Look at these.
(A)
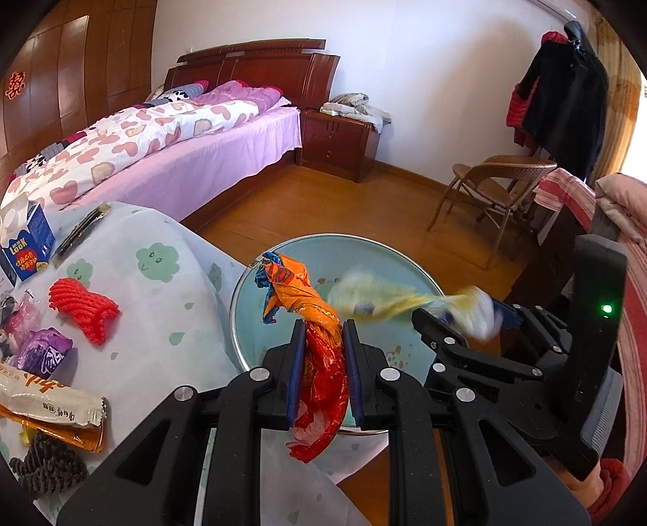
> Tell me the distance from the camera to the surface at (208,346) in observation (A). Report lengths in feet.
0.5 ft.
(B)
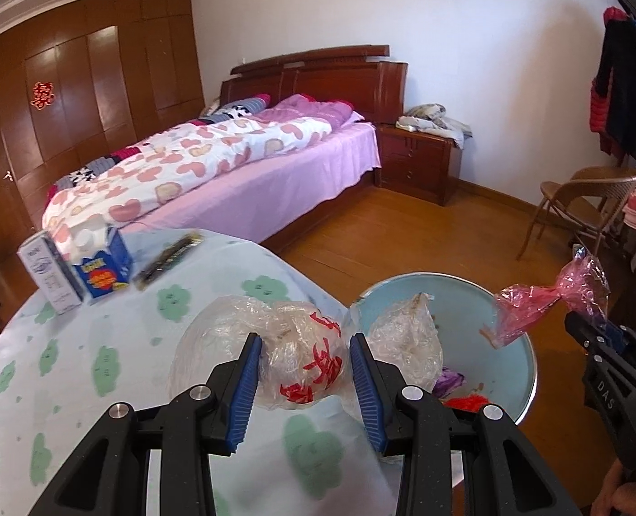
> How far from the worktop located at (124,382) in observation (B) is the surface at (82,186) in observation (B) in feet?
4.3 ft.
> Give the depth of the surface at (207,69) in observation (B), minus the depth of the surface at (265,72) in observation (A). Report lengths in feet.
4.2 ft.
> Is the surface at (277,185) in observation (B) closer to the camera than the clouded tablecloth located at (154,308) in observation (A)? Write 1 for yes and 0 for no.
0
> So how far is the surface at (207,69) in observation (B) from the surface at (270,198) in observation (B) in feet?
10.0 ft.
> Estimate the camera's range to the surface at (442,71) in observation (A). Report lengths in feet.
4.2 ft.
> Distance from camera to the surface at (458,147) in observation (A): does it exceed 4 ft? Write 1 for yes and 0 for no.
1
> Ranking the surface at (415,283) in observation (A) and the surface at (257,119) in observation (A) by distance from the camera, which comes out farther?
The surface at (257,119) in observation (A).
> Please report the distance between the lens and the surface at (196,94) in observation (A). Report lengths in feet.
5.4 ft.
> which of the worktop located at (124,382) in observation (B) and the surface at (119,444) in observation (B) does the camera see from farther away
The worktop located at (124,382) in observation (B).
